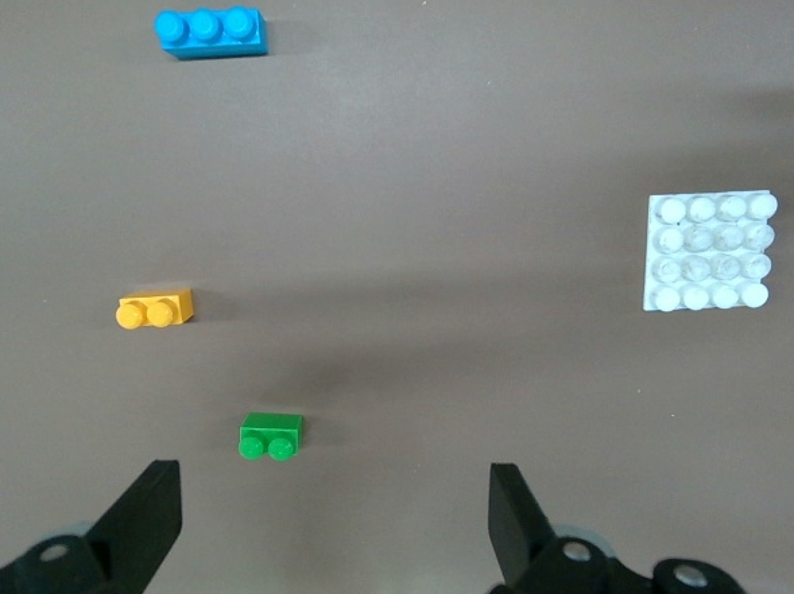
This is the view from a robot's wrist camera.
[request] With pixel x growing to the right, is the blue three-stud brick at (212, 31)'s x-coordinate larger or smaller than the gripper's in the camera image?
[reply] smaller
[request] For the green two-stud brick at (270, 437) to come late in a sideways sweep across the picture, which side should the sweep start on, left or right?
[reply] right
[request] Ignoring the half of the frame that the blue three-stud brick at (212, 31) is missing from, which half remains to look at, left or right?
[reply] left
